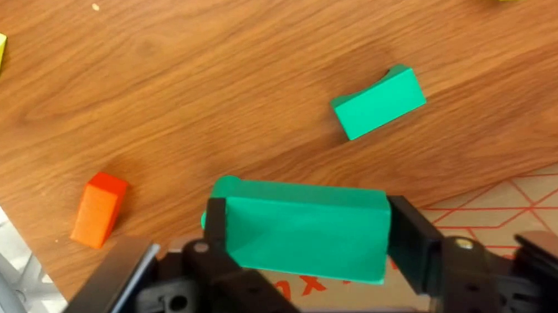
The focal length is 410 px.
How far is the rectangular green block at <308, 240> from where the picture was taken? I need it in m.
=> Approximately 0.164m.
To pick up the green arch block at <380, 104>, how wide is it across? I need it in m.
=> Approximately 0.033m.
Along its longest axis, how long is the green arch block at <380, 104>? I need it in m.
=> Approximately 0.065m.
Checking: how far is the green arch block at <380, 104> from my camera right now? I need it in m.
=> Approximately 0.319m.
